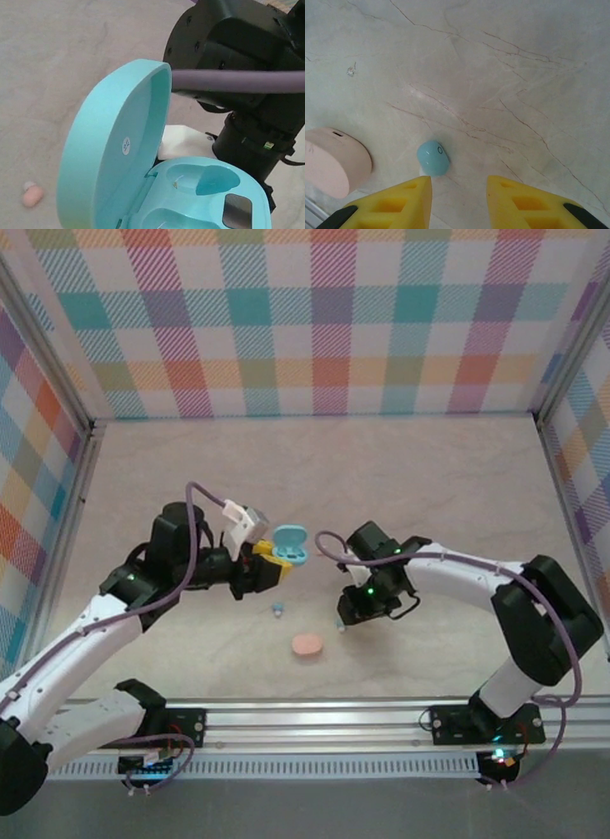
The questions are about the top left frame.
1. The pink bud near (x=31, y=195): how wide?
Looks like 1.8cm.
2. The pink bud near (x=31, y=195) is how far from the camera?
That's 30.1cm.
